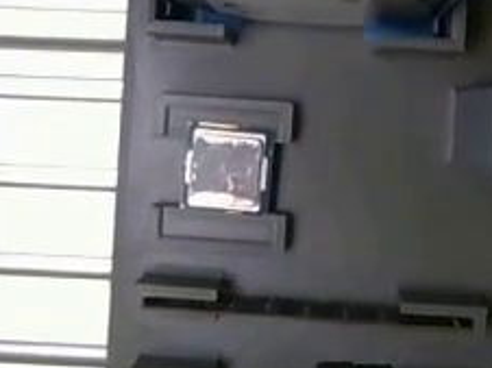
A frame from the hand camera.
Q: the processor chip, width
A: 1.4 in
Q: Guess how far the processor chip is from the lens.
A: 14.1 in
